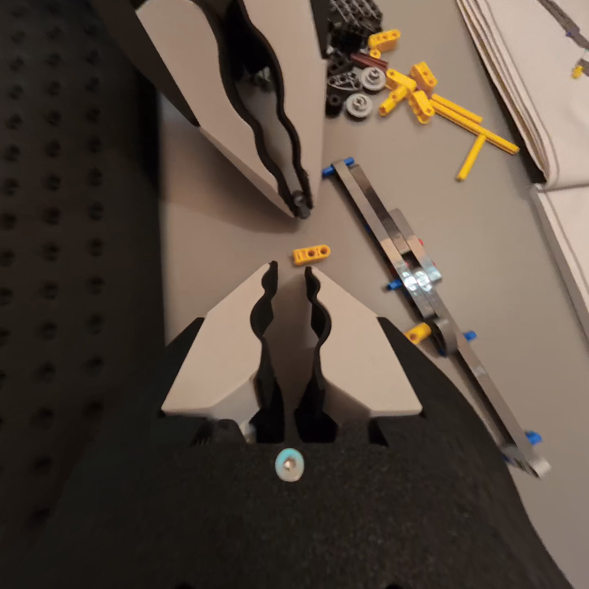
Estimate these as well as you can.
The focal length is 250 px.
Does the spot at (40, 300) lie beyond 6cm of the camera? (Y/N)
Y

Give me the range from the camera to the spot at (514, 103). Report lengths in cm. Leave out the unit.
17.8

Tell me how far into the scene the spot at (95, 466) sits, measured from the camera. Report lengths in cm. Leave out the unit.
5.3

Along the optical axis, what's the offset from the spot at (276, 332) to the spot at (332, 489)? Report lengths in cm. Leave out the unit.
-10.6

